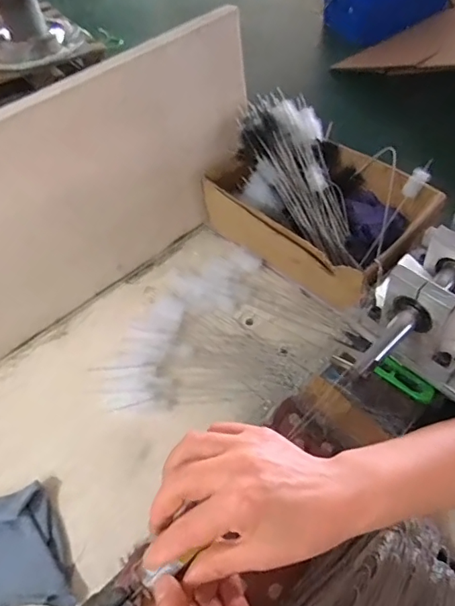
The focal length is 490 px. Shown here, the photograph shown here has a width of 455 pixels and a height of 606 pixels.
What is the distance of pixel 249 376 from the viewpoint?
0.582 metres

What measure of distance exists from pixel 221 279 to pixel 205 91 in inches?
9.59

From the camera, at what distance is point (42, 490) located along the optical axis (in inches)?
20.16

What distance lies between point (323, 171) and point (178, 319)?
0.920 ft

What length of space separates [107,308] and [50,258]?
0.099 m

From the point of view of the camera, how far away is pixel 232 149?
69.8cm

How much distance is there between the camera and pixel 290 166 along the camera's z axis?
66.4 centimetres

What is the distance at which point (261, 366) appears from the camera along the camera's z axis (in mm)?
591

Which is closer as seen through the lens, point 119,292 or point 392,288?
point 392,288

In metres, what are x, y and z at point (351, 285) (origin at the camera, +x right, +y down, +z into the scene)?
(0.146, -0.021, 0.563)

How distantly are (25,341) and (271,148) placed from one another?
412mm

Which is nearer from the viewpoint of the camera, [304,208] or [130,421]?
[130,421]

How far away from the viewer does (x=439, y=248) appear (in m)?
0.460

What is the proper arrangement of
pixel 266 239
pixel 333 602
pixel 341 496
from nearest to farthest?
1. pixel 341 496
2. pixel 333 602
3. pixel 266 239

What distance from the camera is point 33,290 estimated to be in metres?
0.620

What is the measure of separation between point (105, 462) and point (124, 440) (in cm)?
2.9

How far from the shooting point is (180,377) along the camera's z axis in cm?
58.3

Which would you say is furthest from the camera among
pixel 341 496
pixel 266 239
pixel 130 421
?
pixel 266 239

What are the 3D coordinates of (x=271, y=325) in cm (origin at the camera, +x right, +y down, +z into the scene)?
(5.7, 2.8, 62.6)

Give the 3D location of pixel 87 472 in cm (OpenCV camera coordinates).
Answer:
(-14.9, 18.0, 54.2)

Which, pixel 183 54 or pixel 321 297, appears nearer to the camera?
pixel 183 54

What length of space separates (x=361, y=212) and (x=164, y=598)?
1.707 ft

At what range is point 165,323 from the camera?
62.1 cm
